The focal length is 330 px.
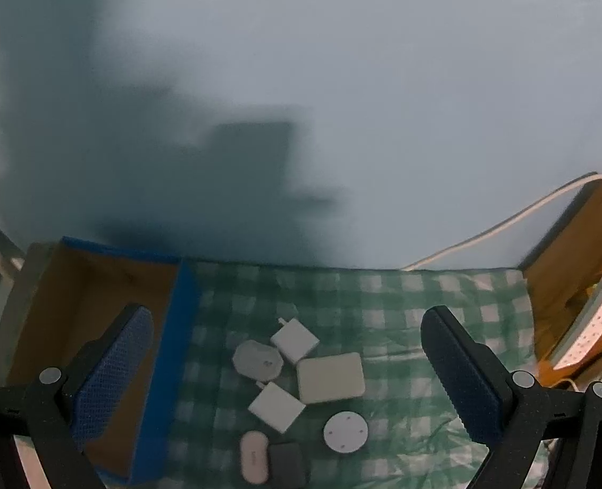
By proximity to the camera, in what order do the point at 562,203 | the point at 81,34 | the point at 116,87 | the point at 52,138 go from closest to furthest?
the point at 81,34, the point at 116,87, the point at 52,138, the point at 562,203

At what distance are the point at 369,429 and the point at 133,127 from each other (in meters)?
0.493

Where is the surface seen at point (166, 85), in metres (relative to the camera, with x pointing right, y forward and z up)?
(-0.125, 0.260, 0.146)

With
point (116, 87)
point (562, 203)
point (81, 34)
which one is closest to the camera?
point (81, 34)

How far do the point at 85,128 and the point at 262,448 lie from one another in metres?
0.455

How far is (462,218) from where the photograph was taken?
16.08 inches

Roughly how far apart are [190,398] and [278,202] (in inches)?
12.16

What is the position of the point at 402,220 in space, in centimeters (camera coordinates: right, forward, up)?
(13.4, 42.0, 3.1)

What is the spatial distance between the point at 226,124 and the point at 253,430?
1.302ft

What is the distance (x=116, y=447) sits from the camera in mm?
363

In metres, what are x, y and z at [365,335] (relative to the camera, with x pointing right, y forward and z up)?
(0.100, 0.488, -0.141)

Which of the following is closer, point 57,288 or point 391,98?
point 391,98

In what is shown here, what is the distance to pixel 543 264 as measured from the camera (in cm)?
45.1

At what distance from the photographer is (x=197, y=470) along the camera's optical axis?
36.6cm

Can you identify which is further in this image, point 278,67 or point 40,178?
point 40,178

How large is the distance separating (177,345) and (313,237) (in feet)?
0.796

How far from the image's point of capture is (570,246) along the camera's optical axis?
1.238ft

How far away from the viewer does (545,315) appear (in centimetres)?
42.9

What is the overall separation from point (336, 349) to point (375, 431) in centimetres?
14.1

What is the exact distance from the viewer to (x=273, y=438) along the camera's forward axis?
40.1cm

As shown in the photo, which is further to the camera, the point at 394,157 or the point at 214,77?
the point at 394,157

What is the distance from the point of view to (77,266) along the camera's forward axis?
45.5 cm

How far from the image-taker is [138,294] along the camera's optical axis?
1.648ft
